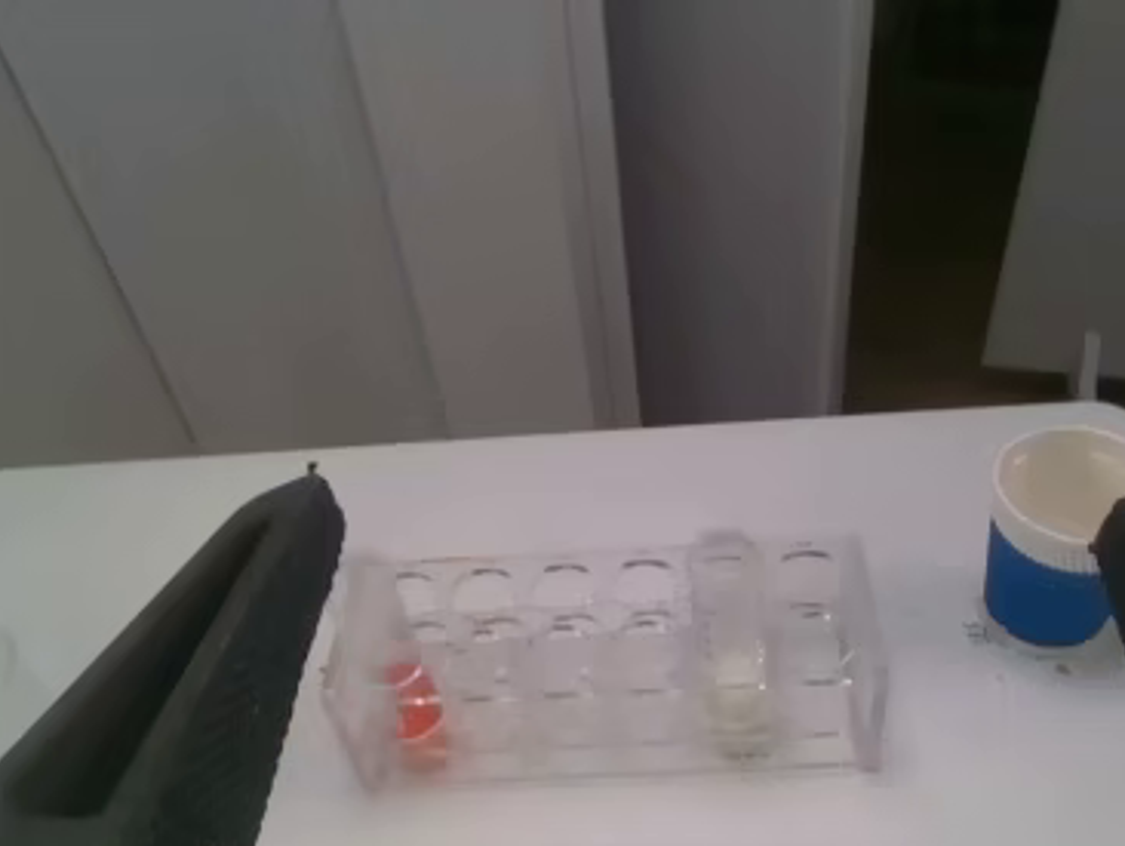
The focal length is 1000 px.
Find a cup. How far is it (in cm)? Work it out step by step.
Position in the image: (1068, 472)
Opposite edges: (999, 625), (1114, 435)
Span in pixels = sqrt((1114 - 999)^2 + (625 - 435)^2) = 222 px
Actual span ≈ 10.1 cm
Depth = focal length * actual span / span in pixels = 1000 * 10.1 / 222 = 45.5 cm
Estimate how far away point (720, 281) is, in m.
1.283
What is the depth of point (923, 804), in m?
0.436
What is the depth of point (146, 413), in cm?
150.4
